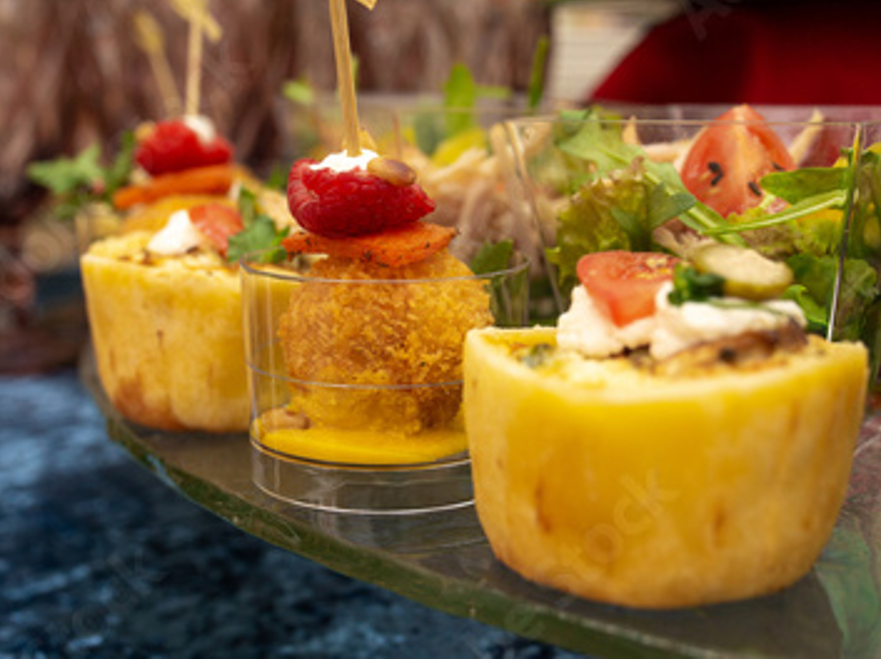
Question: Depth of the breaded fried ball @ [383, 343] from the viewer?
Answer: The camera is 33.7 cm from the breaded fried ball @ [383, 343].

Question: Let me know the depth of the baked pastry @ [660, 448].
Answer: Depth: 28.5 cm.

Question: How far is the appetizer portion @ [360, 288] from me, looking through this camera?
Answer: Depth: 33.7 cm.

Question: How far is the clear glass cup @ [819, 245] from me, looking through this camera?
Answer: The depth is 34.8 cm.

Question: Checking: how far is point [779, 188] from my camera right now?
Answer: I'd say 34.6 cm.

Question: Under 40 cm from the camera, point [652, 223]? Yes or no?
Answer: yes

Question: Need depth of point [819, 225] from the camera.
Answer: It's roughly 34.7 cm from the lens.

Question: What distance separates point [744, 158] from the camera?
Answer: The depth is 35.6 cm.

